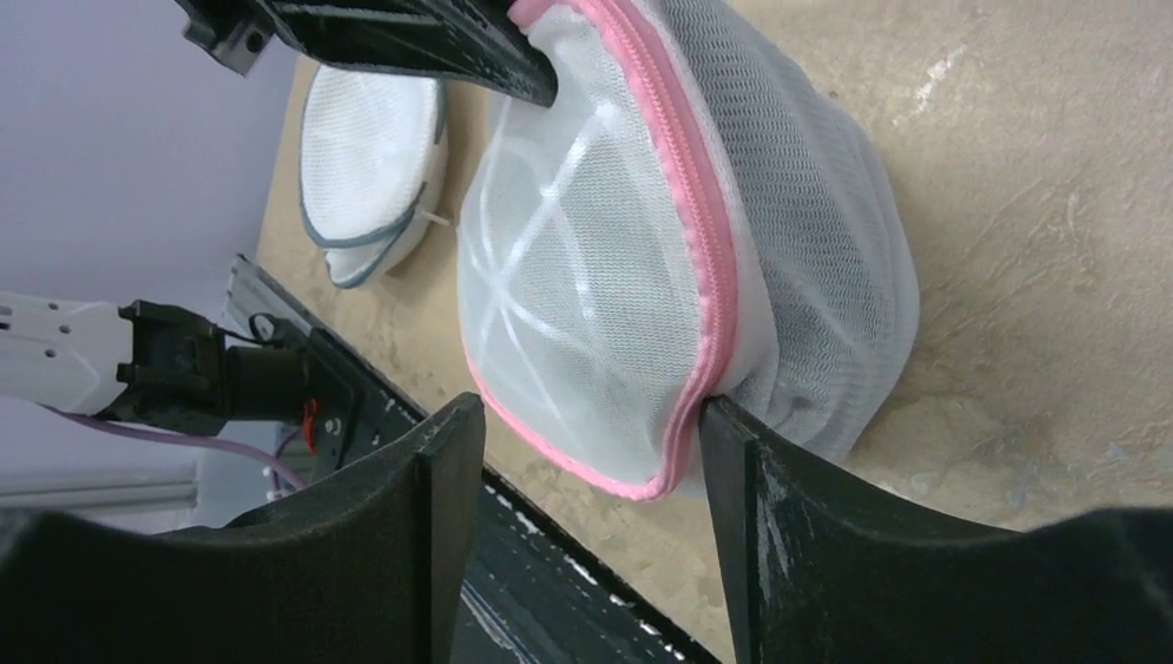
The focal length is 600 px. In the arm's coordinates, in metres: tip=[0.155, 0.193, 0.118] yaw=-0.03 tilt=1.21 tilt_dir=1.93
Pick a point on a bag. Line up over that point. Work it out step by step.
Bag: at (686, 269)
Spot straight below the gripper: (612, 404)
Offset right in the picture ~ 0.035 m
Offset up in the picture ~ 0.026 m
Picture right, in the arm's axes = (cos(yaw), sin(yaw)) = (cos(-0.03), sin(-0.03)) = (1.000, -0.030)
Picture up, in the arm's axes = (-sin(yaw), cos(yaw)) = (0.030, 1.000)
Move = offset right * picture right + offset up * picture up = 0.035 * (1.000, -0.030) + 0.026 * (0.030, 1.000) = (0.036, 0.025) m
Target = tip + move = (0.155, 0.193) + (0.036, 0.025) = (0.191, 0.218) m
Length of the move = sqrt(0.036**2 + 0.025**2) = 0.044 m
Lined up already (within 0.02 m)? 0.044 >= 0.02, so no
